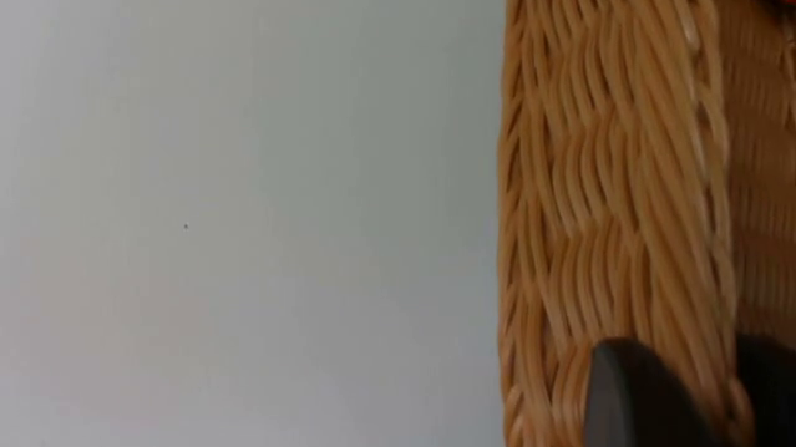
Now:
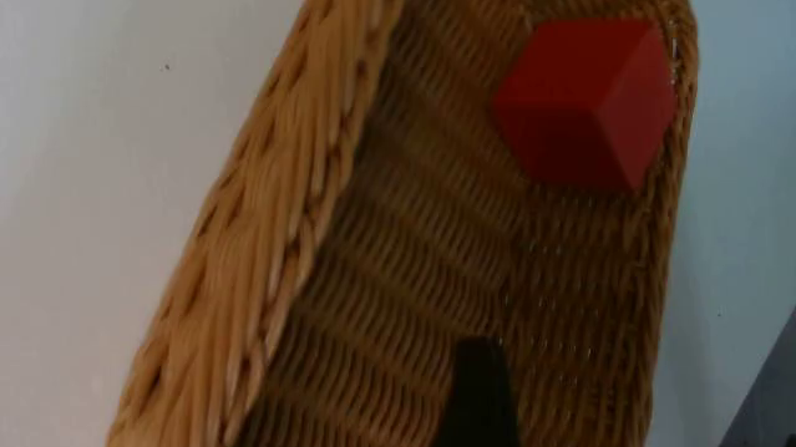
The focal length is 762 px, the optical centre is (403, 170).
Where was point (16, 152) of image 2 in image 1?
[413, 276]
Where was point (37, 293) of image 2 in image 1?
[419, 368]
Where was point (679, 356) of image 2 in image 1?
out of view
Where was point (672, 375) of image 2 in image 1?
out of view
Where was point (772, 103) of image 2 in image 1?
out of view
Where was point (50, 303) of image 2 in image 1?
[425, 376]
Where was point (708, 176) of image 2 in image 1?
out of view
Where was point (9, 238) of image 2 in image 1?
[406, 330]
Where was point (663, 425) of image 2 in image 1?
out of view
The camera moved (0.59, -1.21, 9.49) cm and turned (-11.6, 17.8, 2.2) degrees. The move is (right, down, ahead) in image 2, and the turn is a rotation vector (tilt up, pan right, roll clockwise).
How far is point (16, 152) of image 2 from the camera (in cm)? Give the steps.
In image 1: (413, 276)
Lens distortion: small
Corrected for the turn = (413, 276) rotated by (11.6, -17.8, -2.2) degrees = (171, 125)
Disparity in x = 171 − 16 = 155 px
Pixels from centre = 171 − 403 = -232 px
Depth = (focal length × move right − pixels from centre × move ahead) / disparity = (762 × 0.59 − (-232) × 9.49) / 155 = (449.58 − (-2201.68)) / 155 = 2651.26 / 155 = 17.1 cm
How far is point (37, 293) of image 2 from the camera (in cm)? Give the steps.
In image 1: (419, 368)
Lens distortion: small
Corrected for the turn = (419, 368) rotated by (11.6, -17.8, -2.2) degrees = (183, 217)
Disparity in x = 183 − 37 = 146 px
Pixels from centre = 183 − 403 = -220 px
Depth = (focal length × move right − pixels from centre × move ahead) / disparity = (762 × 0.59 − (-220) × 9.49) / 146 = (449.58 − (-2087.8)) / 146 = 2537.38 / 146 = 17.4 cm
